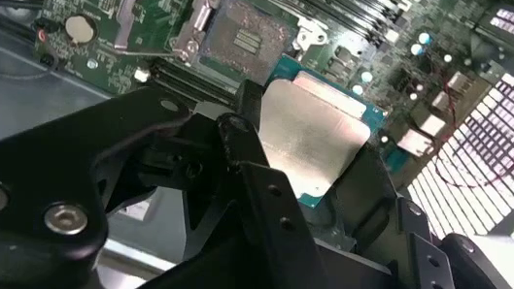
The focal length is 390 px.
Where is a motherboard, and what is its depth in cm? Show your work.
Position in the image: (189, 7)
Edge pixels: (37, 45), (480, 45)
Apparent size = 480 - 37 = 443 px
Physical size: about 33.9 cm
Distance = focal length * physical size / apparent size = 390 * 33.9 / 443 = 29.8 cm
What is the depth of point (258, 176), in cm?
8.8
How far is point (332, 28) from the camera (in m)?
0.285
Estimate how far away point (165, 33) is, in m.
0.289
